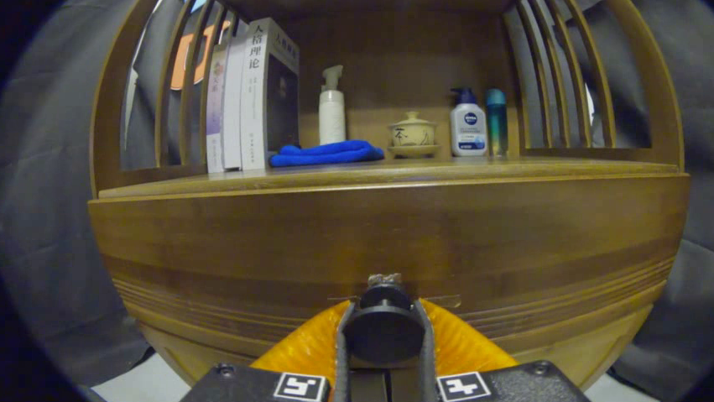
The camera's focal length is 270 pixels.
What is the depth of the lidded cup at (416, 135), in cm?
42.3
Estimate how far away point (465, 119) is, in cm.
43.3
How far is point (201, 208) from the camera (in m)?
0.150
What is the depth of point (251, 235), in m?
0.152
